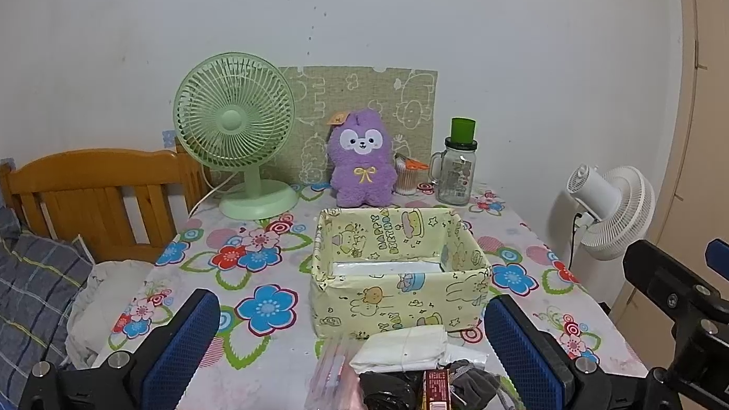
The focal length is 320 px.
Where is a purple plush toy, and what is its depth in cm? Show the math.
Location: (360, 145)
Endpoints: (333, 161), (391, 156)
Size in pixels = √((391 − 333)² + (161 − 156)²) = 58 px
Physical size ≈ 12.5 cm
Distance = focal length × physical size / size in pixels = 320 × 12.5 / 58 = 69.0 cm
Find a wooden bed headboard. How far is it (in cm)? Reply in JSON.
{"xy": [78, 187], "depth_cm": 70.7}
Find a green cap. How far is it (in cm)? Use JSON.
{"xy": [462, 126], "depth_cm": 62.8}
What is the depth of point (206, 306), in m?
0.099
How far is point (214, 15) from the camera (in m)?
0.606
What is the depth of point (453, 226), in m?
0.431
